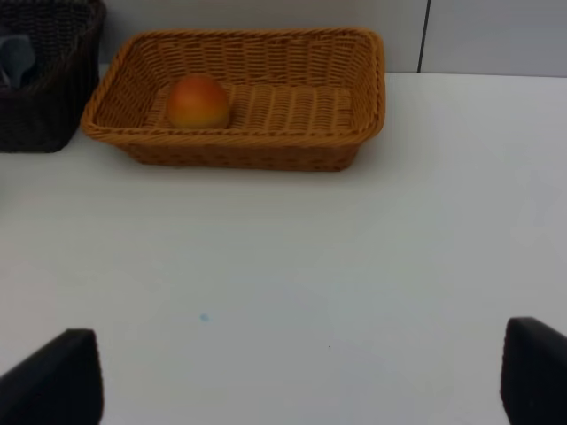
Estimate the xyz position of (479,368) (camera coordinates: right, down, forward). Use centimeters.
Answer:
(14.5, 11.6, 40.8)

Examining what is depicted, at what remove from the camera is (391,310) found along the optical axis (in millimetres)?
446

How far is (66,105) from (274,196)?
0.245 m

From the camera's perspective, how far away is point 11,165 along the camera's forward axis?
593 mm

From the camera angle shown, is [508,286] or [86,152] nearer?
[508,286]

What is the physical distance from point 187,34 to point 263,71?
9.9cm

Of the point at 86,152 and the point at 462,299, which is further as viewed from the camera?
the point at 86,152

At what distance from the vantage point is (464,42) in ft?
2.131

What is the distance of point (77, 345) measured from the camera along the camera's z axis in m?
0.103

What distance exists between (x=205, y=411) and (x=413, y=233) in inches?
9.56

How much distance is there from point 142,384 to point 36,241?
194 mm

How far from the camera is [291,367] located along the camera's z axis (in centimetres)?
41.3

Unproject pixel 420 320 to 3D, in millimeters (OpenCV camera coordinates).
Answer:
(109, 86, 439)

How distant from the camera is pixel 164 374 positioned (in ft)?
1.359

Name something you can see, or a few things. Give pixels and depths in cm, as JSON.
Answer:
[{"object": "dark basket", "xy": [44, 98], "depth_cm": 54.2}, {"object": "peach-like fruit", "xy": [198, 102], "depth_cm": 56.3}, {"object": "light basket", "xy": [258, 152], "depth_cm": 53.7}]

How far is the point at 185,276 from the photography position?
47.8 centimetres

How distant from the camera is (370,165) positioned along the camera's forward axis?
0.571 m

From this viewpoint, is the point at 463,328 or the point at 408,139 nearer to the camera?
the point at 463,328
